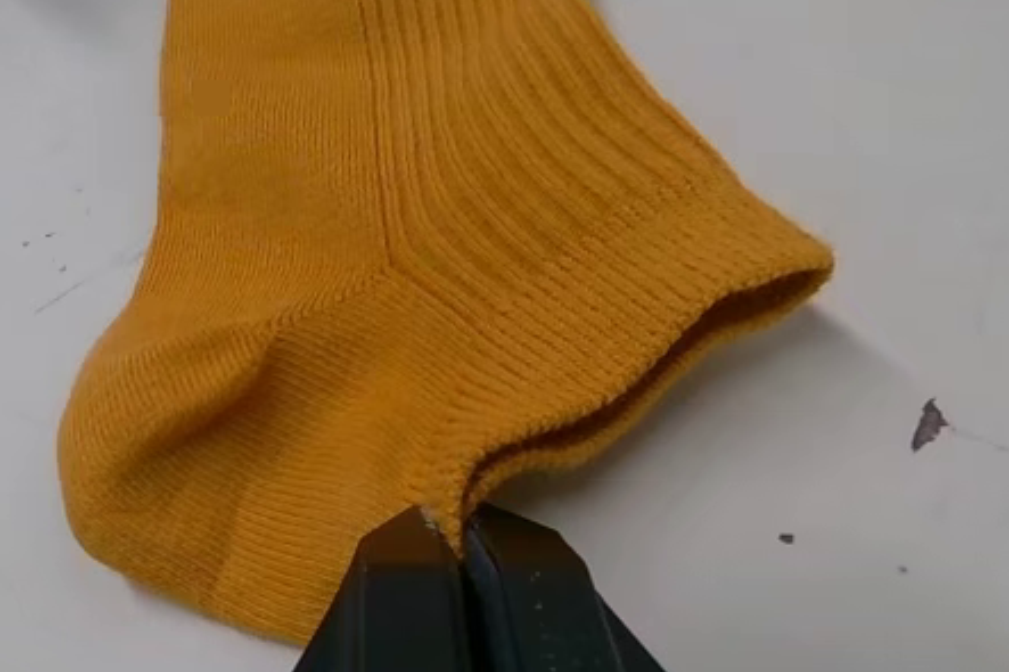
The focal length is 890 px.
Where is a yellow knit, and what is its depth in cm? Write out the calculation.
Pixel: (445, 249)
Edges: (68, 408), (601, 21)
Size in pixels = sqrt((601 - 68)^2 + (408 - 21)^2) = 659 px
Physical size ≈ 9.0 cm
Depth = focal length * physical size / size in pixels = 890 * 9.0 / 659 = 12.2 cm
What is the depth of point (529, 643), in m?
0.069
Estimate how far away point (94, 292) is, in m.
0.143
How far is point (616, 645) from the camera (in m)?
0.072
